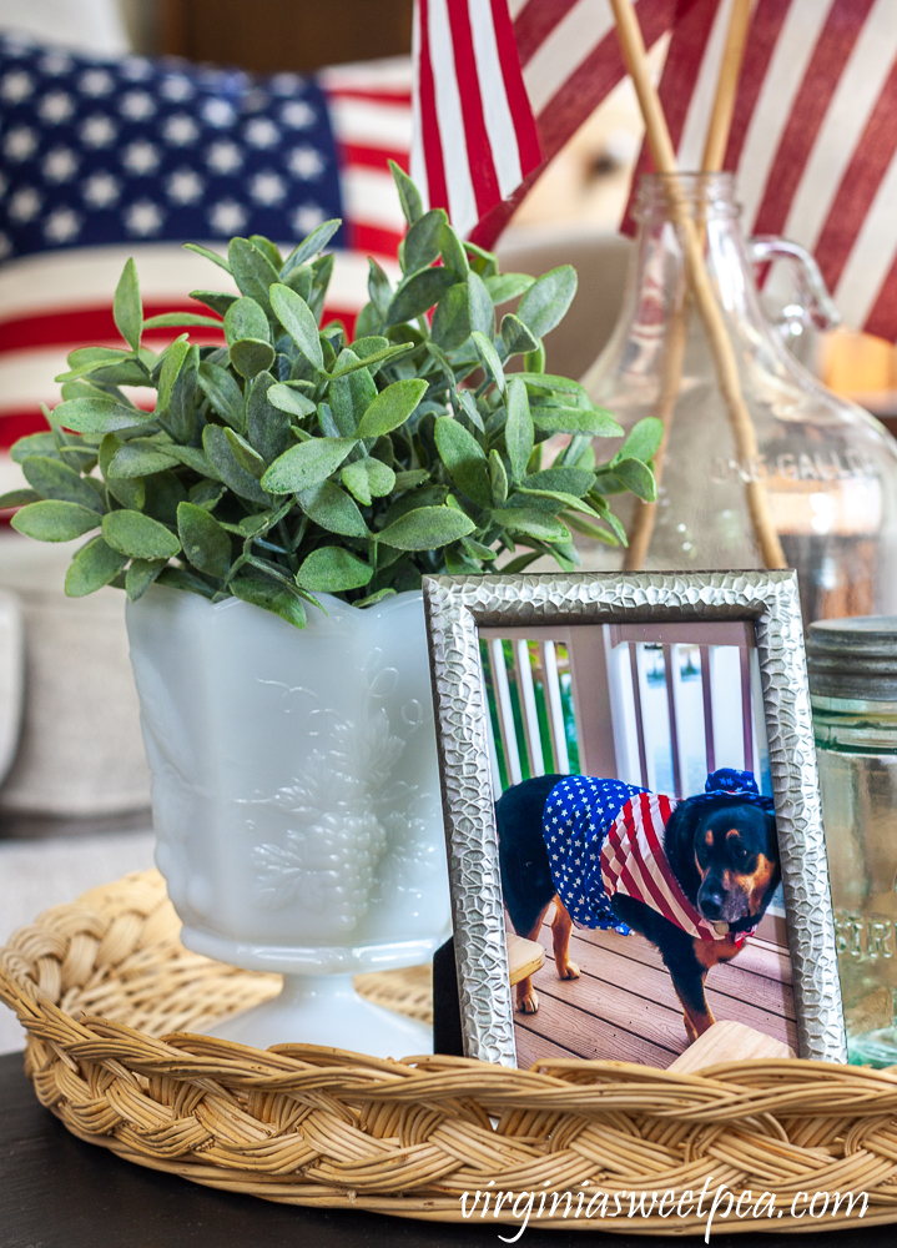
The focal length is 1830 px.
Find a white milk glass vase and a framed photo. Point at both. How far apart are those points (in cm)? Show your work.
White milk glass vase: at (296, 804), depth ≈ 65.6 cm
Framed photo: at (633, 815), depth ≈ 61.1 cm
Offset across the image ≈ 11.6 cm
Depth offset = 65.6 - 61.1 = 4.5 cm
Straight-line distance = √(offset across the image² + depth offset²) = √(11.6² + 4.5²) = 12.4 cm
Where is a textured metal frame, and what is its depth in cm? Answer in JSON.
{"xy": [475, 778], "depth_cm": 60.8}
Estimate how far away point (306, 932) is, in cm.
66.9
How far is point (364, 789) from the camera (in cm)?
66.1
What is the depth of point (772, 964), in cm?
60.2
